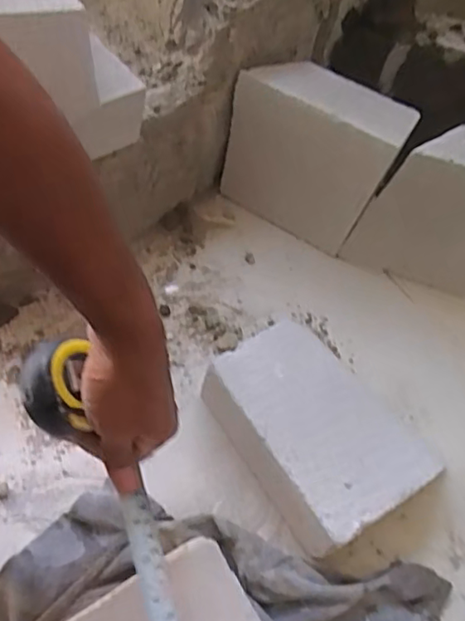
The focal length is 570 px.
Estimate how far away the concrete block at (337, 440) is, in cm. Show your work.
Endpoints: (247, 338), (382, 518)
Actual span: about 22.6 cm
Apparent span = sqrt((382 - 247)^2 + (518 - 338)^2) = 225 px
Distance = focal length * actual span / apparent span = 570 * 22.6 / 225 = 57.3 cm
